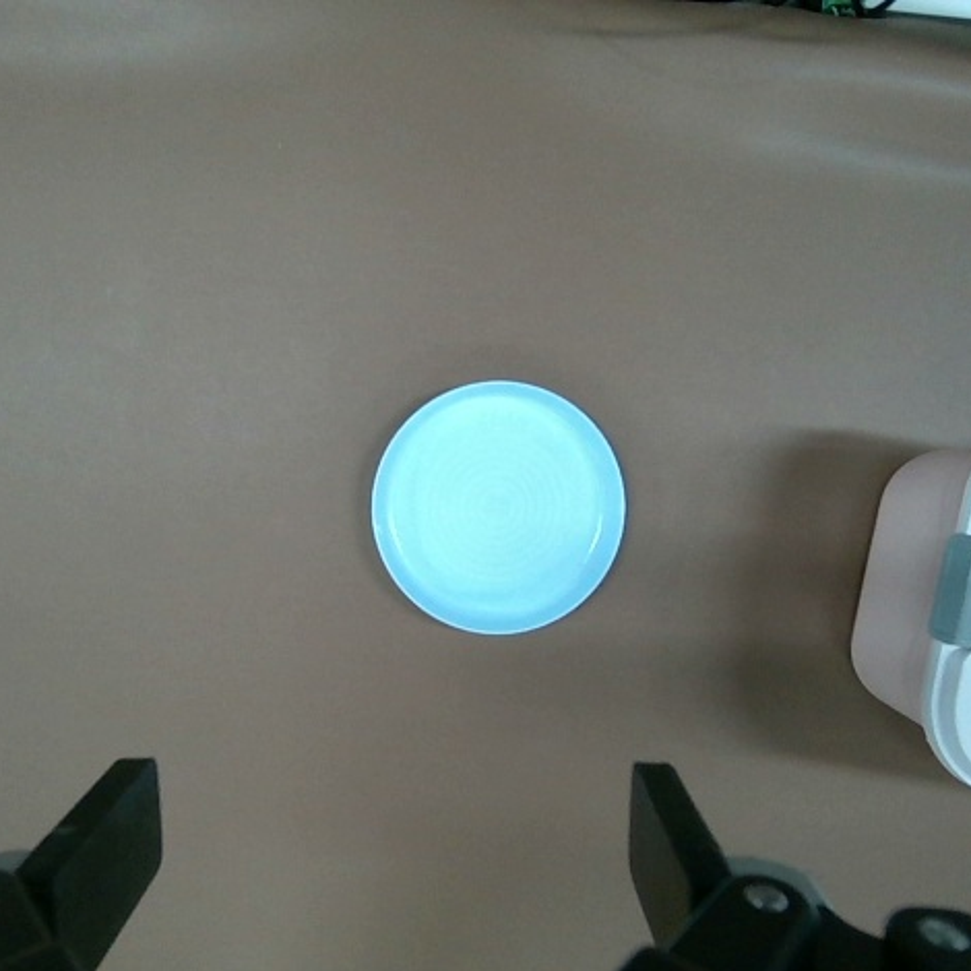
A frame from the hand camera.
<question>What's the light blue plate's width?</question>
<answer>about 18.6 centimetres</answer>
